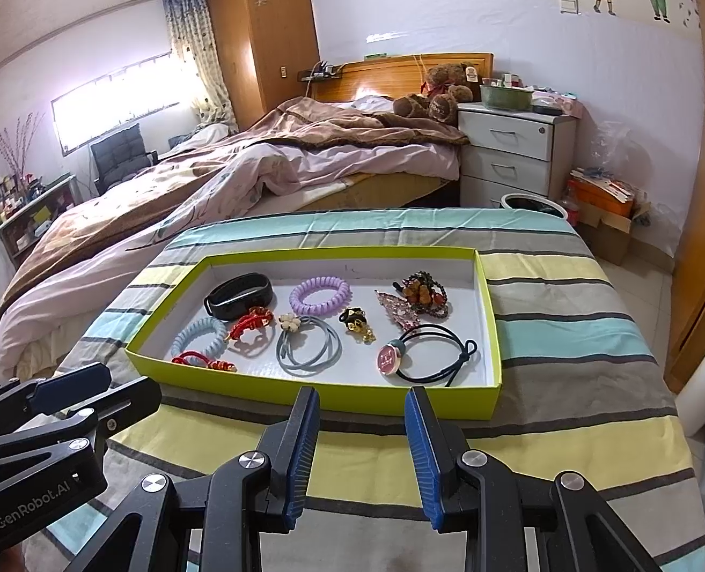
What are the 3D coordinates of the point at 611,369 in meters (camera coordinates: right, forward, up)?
(0.190, 0.181, -0.056)

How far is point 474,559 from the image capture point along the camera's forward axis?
0.142ft

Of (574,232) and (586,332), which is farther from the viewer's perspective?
(574,232)

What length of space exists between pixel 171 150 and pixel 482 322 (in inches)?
114.14

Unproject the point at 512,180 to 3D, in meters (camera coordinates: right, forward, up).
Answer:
(0.609, 1.121, 0.418)

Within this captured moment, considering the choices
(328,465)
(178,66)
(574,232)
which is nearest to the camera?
(328,465)

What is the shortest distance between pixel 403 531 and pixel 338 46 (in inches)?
106.62

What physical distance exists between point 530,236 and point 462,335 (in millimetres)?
193

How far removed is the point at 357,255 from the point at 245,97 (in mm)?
2572

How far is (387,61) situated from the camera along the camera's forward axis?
1.68 meters

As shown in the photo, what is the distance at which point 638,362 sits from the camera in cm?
17.8

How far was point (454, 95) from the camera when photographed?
116.1 centimetres

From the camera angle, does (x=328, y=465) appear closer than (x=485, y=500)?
No

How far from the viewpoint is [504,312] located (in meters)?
0.25

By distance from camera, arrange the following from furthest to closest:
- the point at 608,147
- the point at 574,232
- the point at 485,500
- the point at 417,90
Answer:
the point at 417,90 → the point at 608,147 → the point at 574,232 → the point at 485,500

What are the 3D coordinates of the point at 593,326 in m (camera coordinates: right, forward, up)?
(0.199, 0.218, -0.029)

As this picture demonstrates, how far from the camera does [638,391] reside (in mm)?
160

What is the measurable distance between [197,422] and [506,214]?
40.5cm

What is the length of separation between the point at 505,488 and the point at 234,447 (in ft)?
0.58

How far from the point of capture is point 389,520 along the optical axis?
0.14 m

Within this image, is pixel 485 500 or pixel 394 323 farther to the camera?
pixel 394 323

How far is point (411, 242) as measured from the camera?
36.1 cm

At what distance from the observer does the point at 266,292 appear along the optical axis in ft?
0.96
